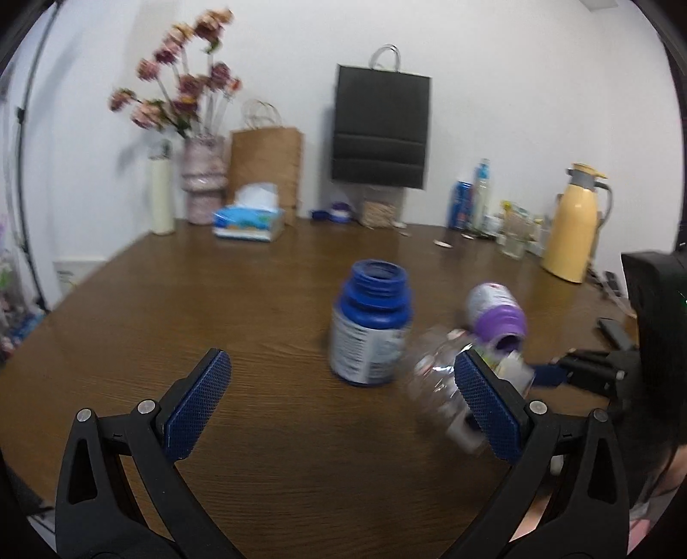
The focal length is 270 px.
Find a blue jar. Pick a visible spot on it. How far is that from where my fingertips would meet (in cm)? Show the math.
Where the fingertips would meet: pixel (340, 342), depth: about 13.1 cm
Blue jar: pixel (373, 311), depth: about 19.1 cm
Ahead = object depth - fingertip depth = 19.1 - 13.1 = 6.0 cm
Right of the fingertips: about 2.4 cm
Down from the fingertips: about -0.7 cm
Distance = sqrt(ahead^2 + right^2 + down^2) = sqrt(6.0^2 + 2.4^2 + (-0.7)^2) = 6.5 cm
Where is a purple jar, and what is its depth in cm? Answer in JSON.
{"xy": [497, 319], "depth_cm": 23.3}
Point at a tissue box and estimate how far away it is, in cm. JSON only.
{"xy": [235, 222], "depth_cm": 52.2}
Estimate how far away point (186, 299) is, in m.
0.312
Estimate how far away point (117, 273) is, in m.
0.347
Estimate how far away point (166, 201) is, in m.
0.532
